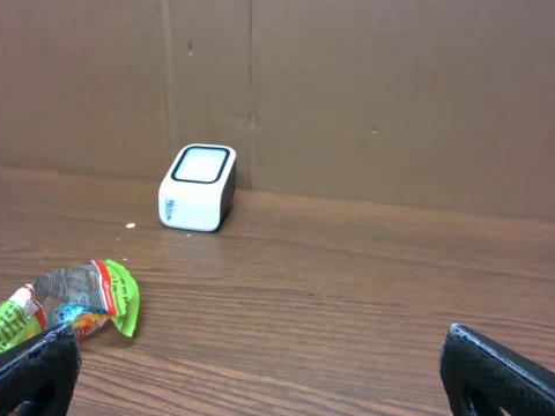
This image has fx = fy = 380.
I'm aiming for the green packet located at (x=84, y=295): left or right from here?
Left

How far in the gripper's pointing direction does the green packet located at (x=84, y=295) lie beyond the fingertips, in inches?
8 in

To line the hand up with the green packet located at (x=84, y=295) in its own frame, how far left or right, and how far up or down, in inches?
Left 6 in, then down 5 in

